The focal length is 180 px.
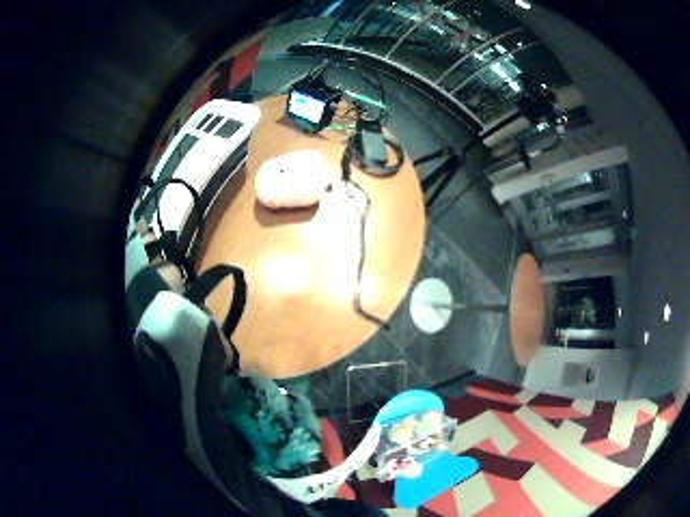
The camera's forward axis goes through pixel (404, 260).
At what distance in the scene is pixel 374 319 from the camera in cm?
34.5

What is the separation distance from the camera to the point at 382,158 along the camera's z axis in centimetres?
36.5
